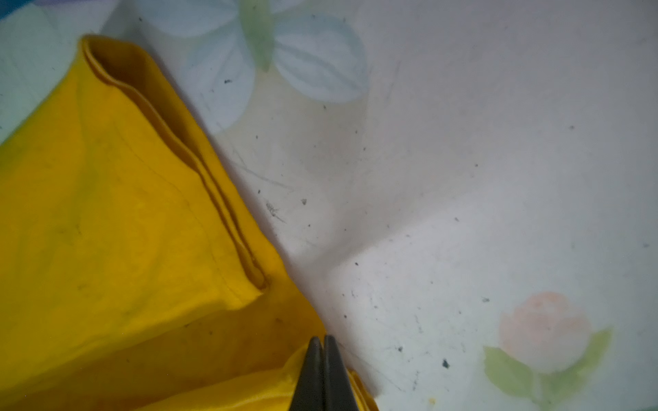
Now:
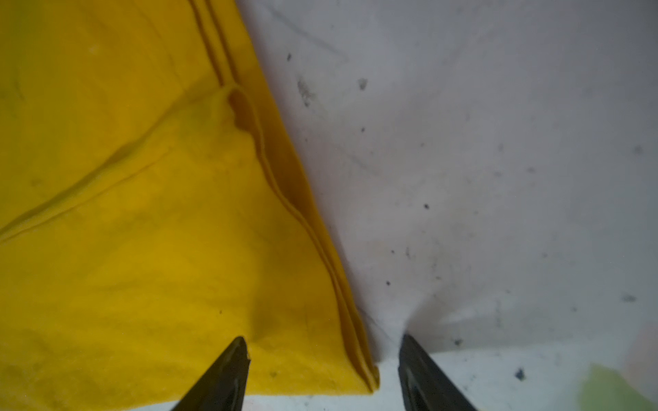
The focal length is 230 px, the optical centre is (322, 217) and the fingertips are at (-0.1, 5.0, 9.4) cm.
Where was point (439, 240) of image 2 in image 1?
[369, 282]
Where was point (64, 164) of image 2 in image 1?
[106, 272]
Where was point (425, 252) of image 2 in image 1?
[363, 292]
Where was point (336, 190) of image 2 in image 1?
[300, 262]
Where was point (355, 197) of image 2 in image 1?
[313, 264]
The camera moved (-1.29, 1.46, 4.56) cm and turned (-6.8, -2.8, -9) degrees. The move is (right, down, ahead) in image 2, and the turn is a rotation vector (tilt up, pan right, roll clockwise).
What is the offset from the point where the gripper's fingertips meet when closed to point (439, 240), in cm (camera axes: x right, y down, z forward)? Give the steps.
Same point in image 1: (369, 282)
Lens distortion: small
Corrected for the turn = (369, 282) rotated by (6.8, 2.8, 9) degrees = (371, 261)
Disparity in x = 371 - 439 = -68 px
Pixels from centre = 371 - 322 = 49 px
Depth = (focal length * move right - pixels from centre * move ahead) / disparity = (230 * (-1.29) - 49 * 4.56) / (-68) = (-296.7 - 223.44) / (-68) = -520.14 / (-68) = 7.6 cm
Right of the camera = (x - centre x) * depth / focal length = (439 - 322) * 7.6 / 230 = 3.9 cm
Down from the camera = (y - centre y) * depth / focal length = (240 - 217) * 7.6 / 230 = 0.8 cm
Offset = (right, down, depth) - fingertips = (3.9, 0.8, 7.6) - (-0.1, 5.0, 9.4) = (4.0, -4.2, -1.8) cm
Between the fingers? no
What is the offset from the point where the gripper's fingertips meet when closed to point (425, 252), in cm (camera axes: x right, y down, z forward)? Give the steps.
Same point in image 1: (363, 292)
Lens distortion: small
Corrected for the turn = (363, 292) rotated by (6.8, 2.8, 9) degrees = (363, 270)
Disparity in x = 363 - 425 = -62 px
Pixels from centre = 363 - 322 = 41 px
Depth = (focal length * move right - pixels from centre * move ahead) / disparity = (230 * (-1.29) - 41 * 4.56) / (-62) = (-296.7 - 186.96) / (-62) = -483.66 / (-62) = 7.8 cm
Right of the camera = (x - centre x) * depth / focal length = (425 - 322) * 7.8 / 230 = 3.5 cm
Down from the camera = (y - centre y) * depth / focal length = (252 - 217) * 7.8 / 230 = 1.2 cm
Offset = (right, down, depth) - fingertips = (3.5, 1.2, 7.8) - (-0.1, 5.0, 9.4) = (3.6, -3.8, -1.6) cm
Between the fingers? no
